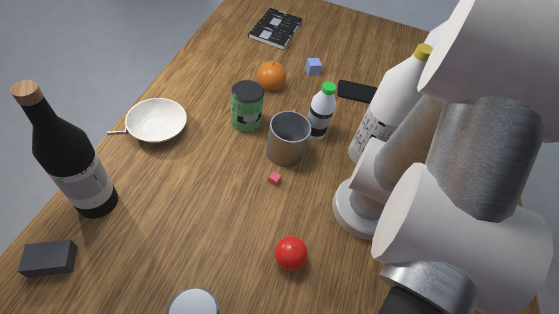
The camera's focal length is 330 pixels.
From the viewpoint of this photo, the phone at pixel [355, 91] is 945 millimeters away.
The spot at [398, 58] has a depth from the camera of 1082 millimeters.
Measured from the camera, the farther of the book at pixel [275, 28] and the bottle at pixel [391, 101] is the book.
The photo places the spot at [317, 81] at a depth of 961 millimeters.
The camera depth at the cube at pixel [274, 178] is 718 millimeters.
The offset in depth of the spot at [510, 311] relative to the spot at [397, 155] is -180 millimeters.
